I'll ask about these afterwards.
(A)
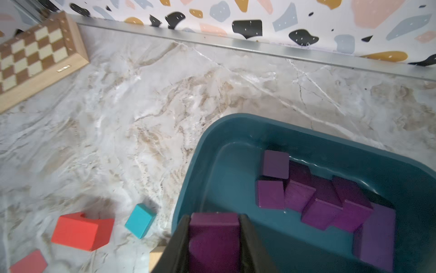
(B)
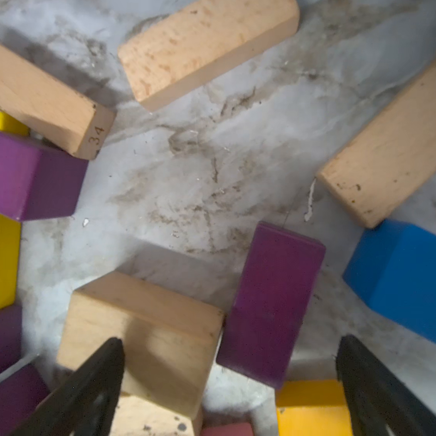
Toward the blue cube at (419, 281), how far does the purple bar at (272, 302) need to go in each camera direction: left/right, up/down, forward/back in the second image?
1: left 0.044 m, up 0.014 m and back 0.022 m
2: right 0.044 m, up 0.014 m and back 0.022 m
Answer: 2
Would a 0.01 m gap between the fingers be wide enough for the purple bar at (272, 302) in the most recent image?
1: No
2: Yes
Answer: 1
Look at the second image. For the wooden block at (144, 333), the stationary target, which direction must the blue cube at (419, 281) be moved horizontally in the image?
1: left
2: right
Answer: 1
